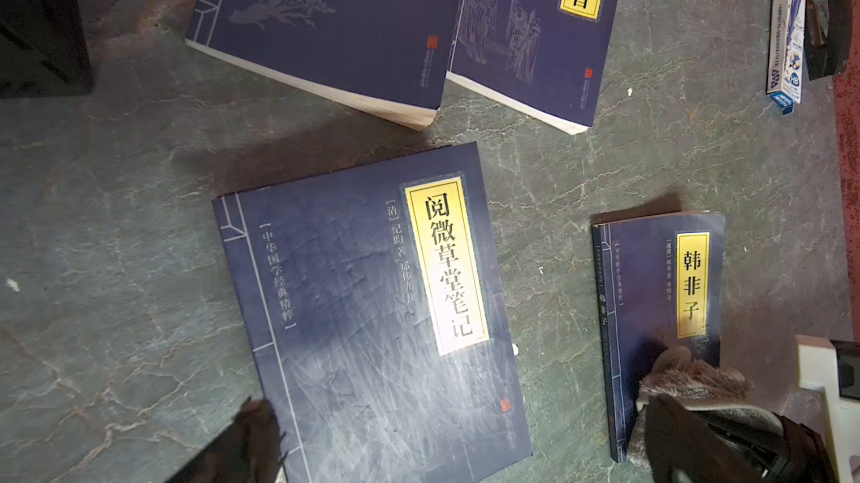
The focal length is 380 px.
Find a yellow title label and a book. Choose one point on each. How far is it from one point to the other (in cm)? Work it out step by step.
Yellow title label: at (435, 199), depth ≈ 20.1 cm
Book: at (363, 253), depth ≈ 19.3 cm
Difference in the image plane ≈ 4.4 cm
Depth difference = 20.1 − 19.3 = 0.8 cm
Distance = √(difference in the image plane² + depth difference²) = √(4.4² + 0.8²) = 4.5 cm
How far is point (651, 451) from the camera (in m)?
0.093
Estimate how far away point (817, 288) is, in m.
0.506
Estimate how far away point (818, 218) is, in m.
0.517
